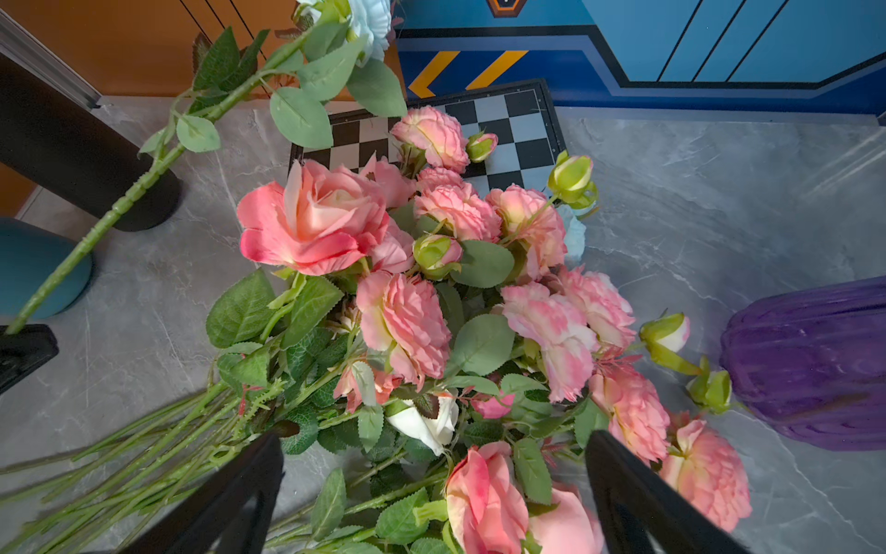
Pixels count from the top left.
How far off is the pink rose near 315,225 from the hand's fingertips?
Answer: It's 4.3 in.
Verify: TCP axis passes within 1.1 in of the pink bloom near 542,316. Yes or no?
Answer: No.
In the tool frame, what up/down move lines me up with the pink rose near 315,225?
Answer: The up/down offset of the pink rose near 315,225 from the tool axis, in the gripper frame, is 1.5 in up.
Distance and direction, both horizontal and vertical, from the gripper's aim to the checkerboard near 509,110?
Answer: 3.4 in to the right and 3.2 in up, roughly.
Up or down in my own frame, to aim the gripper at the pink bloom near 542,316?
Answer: In the tool frame, the vertical direction toward the pink bloom near 542,316 is down.
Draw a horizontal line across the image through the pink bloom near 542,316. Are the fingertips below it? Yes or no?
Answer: Yes.
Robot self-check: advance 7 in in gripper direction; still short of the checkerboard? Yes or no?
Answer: Yes.
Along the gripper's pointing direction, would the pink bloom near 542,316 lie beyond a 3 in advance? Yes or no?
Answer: Yes.
